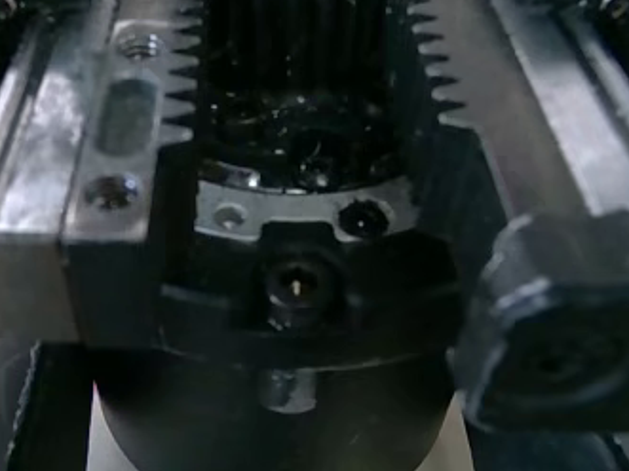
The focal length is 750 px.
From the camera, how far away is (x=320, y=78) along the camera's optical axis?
2.63 inches

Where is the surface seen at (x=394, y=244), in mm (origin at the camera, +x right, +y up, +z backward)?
(6, -1, -58)

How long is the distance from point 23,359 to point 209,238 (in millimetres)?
22

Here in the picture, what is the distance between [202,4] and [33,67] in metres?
0.01

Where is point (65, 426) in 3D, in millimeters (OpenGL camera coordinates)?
(-24, -19, -71)

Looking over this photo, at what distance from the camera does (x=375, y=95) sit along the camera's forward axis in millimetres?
67

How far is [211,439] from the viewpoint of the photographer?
7.5cm

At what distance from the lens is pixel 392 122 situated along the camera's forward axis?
0.196 feet

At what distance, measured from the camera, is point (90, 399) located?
3.20 inches

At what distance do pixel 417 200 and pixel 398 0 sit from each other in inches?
0.61

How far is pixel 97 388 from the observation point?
0.08 m

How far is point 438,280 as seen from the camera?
5.7 cm

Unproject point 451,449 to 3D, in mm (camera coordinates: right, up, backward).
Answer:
(17, -27, -99)

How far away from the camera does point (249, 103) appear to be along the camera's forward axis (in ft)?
0.22

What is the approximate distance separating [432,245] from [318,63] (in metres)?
0.02

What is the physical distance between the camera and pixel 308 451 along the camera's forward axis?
75 millimetres

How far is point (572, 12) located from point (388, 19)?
14 millimetres
